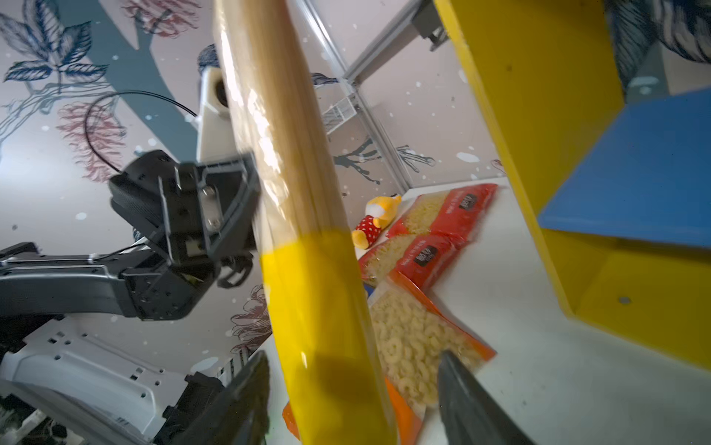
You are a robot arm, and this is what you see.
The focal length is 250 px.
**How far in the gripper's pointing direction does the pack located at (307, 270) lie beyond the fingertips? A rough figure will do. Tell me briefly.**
Approx. 0.02 meters.

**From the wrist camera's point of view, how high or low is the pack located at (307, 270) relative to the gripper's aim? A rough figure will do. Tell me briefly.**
Just 0.02 meters up.

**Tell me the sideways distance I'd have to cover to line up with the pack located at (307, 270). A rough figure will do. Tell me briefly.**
Estimate: 0.02 meters to the left.

